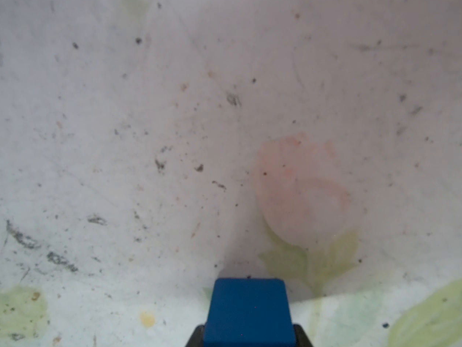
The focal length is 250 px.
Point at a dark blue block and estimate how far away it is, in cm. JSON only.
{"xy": [248, 329], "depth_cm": 8.2}
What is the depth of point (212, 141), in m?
0.087
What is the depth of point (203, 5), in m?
0.074
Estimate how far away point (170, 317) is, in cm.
11.3
